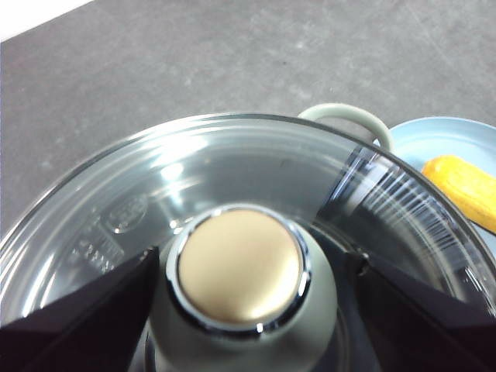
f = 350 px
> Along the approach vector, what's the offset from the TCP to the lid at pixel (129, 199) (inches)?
about 3.3 inches
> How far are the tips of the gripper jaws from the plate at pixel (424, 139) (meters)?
about 0.314 meters
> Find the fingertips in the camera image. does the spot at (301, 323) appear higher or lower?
lower
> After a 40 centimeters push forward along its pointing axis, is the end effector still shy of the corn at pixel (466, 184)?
no
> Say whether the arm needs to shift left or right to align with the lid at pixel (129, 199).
left
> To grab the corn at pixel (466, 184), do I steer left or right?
right
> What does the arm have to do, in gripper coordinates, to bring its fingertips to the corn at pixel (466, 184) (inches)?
right 7.3 inches; down 1.4 inches; forward 7.4 inches
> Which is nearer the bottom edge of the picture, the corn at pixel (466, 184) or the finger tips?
the finger tips
